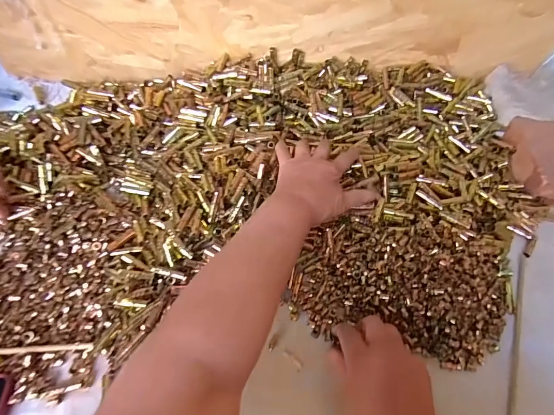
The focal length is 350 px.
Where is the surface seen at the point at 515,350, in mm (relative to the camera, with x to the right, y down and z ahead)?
(275, 164, 400)

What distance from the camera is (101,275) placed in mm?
419

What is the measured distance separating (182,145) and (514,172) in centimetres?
49.7

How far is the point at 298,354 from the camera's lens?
1.320ft

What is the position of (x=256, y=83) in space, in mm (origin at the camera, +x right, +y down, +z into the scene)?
(-32, -193, 541)

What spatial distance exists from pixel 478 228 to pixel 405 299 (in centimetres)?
15.4

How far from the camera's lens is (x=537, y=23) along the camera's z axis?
1.722 ft

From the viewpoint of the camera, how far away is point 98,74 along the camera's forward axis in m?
0.576

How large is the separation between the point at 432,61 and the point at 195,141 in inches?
15.84

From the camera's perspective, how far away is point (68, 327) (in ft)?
1.306

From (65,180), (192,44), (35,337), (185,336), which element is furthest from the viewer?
(192,44)

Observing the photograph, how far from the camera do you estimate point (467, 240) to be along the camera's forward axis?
1.453ft

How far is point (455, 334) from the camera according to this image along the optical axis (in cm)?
39.8

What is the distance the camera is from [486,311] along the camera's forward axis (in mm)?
415

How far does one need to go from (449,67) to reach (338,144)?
234mm

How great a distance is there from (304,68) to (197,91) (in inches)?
6.88

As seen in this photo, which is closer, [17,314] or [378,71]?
[17,314]

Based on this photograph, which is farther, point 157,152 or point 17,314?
point 157,152

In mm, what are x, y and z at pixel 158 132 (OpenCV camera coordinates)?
(-181, -115, 537)

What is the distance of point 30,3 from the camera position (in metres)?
0.470

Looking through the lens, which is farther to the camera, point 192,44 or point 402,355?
point 192,44

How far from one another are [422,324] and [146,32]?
0.545m

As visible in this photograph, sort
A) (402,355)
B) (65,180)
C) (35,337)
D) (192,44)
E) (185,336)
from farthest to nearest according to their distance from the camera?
(192,44), (65,180), (35,337), (402,355), (185,336)
